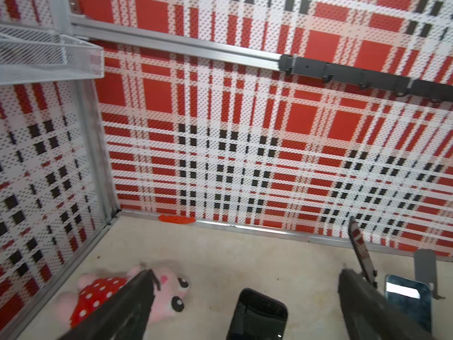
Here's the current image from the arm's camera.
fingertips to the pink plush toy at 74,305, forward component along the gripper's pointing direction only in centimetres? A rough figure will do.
13 centimetres
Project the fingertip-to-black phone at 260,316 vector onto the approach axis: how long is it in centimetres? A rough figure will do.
9 centimetres
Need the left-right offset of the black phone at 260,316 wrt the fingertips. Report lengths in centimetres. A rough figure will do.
2 centimetres right
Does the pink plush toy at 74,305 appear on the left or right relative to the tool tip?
left
